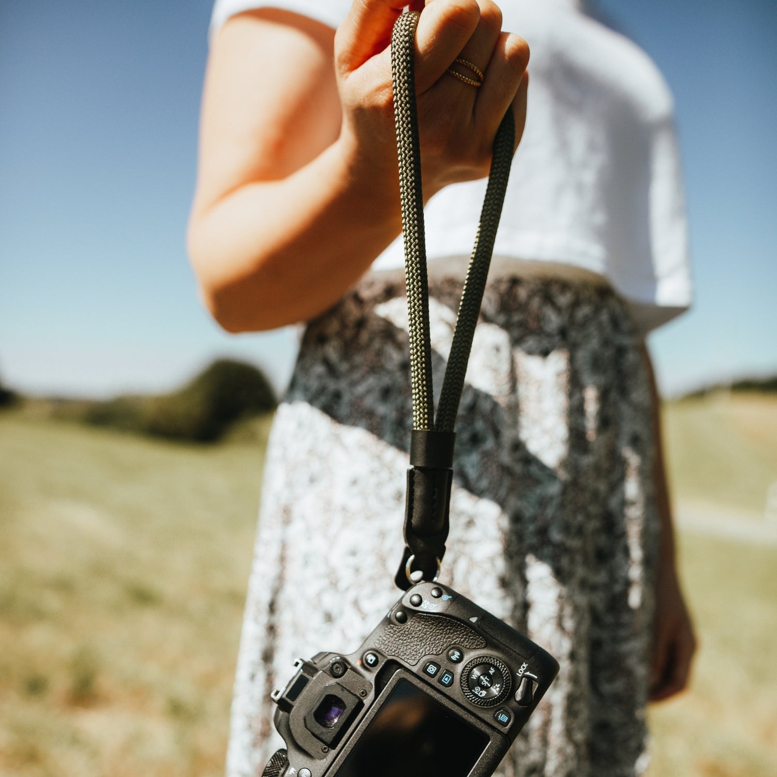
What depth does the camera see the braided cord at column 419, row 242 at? 375 millimetres
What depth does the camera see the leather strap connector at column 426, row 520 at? 378 millimetres
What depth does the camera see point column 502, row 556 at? 504 millimetres
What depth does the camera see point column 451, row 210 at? 536 millimetres
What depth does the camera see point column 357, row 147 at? 392 millimetres
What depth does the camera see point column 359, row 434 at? 525 millimetres
